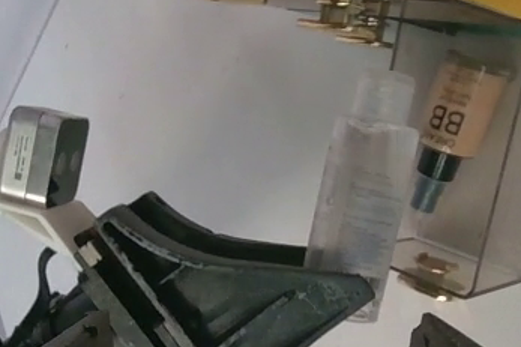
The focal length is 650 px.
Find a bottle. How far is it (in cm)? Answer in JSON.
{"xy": [368, 171], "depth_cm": 29.2}
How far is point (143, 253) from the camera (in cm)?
27.7
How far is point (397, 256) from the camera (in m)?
0.404
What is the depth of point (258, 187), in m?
0.518
